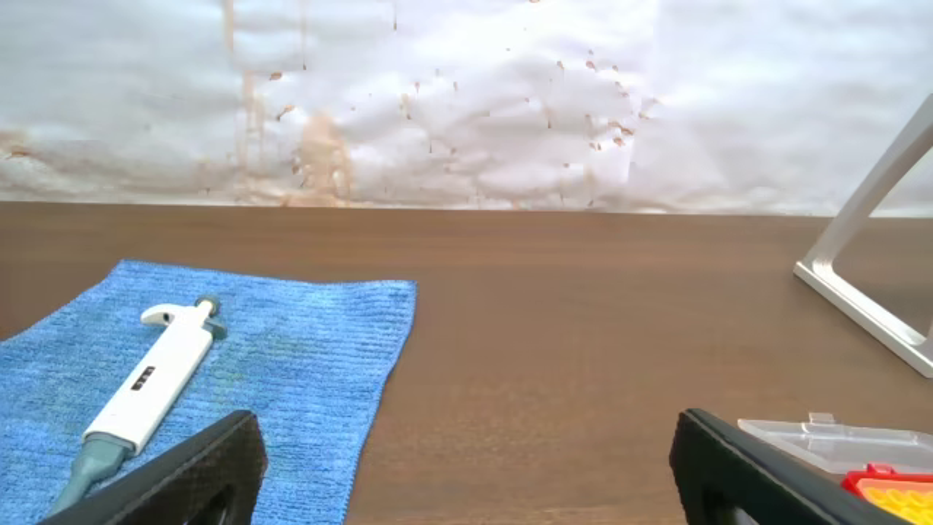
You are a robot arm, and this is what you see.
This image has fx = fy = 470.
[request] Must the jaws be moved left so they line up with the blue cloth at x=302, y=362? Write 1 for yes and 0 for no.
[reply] 1
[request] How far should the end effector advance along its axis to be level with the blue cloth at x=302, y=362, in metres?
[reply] ~0.198 metres
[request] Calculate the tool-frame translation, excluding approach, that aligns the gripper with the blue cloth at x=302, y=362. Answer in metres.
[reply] left by 0.126 metres / down by 0.144 metres
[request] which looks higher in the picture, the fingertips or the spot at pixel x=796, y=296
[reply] the spot at pixel x=796, y=296
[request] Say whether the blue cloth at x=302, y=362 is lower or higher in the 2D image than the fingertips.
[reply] higher
